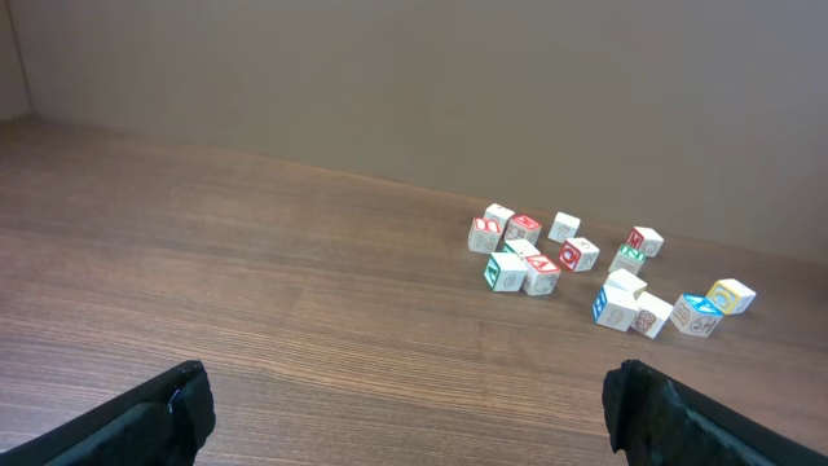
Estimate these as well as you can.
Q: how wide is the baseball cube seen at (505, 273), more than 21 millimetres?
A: Yes
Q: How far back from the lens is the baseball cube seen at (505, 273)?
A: I'd estimate 42.2 centimetres.
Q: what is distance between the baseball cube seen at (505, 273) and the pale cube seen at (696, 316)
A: About 19.9 centimetres.
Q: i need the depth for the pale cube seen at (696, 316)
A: It's about 42.1 centimetres away.
